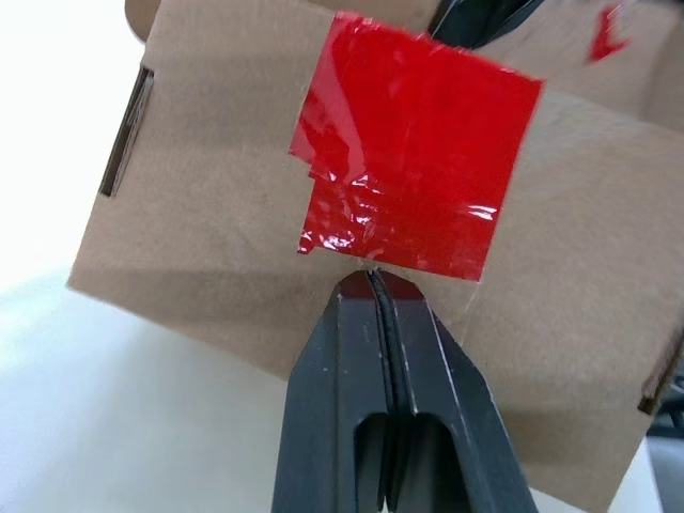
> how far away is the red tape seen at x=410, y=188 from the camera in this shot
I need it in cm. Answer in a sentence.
The distance from the camera to the red tape seen at x=410, y=188 comes out to 9.8 cm.
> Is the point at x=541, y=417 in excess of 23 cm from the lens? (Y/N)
N
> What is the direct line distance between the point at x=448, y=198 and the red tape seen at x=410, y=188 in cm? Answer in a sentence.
In the real scene, the point at x=448, y=198 and the red tape seen at x=410, y=188 are separated by 0.9 cm, point to point.
